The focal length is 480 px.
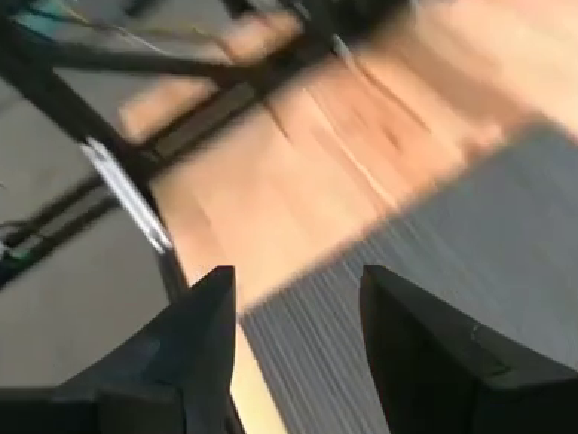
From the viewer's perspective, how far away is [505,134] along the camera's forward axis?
1.634 ft

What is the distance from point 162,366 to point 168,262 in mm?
540

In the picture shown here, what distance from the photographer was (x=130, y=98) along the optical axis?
78.2 centimetres

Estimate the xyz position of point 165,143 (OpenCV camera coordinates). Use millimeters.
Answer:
(-177, -105, 677)

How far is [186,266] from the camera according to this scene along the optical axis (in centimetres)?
56.8

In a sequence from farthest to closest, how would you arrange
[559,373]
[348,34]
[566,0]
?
[348,34], [566,0], [559,373]

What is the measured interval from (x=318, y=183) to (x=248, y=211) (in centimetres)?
8.9

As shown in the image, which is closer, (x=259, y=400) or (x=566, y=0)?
(x=259, y=400)

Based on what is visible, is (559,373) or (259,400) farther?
(259,400)

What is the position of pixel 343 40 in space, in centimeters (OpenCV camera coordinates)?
(7.2, -23.4, 64.1)

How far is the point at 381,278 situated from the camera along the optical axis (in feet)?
0.314

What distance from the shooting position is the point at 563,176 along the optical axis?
45.5 centimetres

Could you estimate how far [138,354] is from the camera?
0.065 m

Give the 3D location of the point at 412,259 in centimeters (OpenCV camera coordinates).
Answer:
(11.5, 4.0, 46.8)

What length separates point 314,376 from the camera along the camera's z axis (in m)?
0.446

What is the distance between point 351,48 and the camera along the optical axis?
0.648 m

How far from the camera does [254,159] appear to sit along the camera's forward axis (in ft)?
2.018

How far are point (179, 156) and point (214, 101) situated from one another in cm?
9.5

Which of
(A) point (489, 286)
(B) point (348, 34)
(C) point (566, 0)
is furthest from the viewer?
(B) point (348, 34)

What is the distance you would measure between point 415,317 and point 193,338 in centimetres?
3.5

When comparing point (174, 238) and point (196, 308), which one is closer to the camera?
point (196, 308)

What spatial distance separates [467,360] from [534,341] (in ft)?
1.241

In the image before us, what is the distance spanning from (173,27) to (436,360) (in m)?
0.964
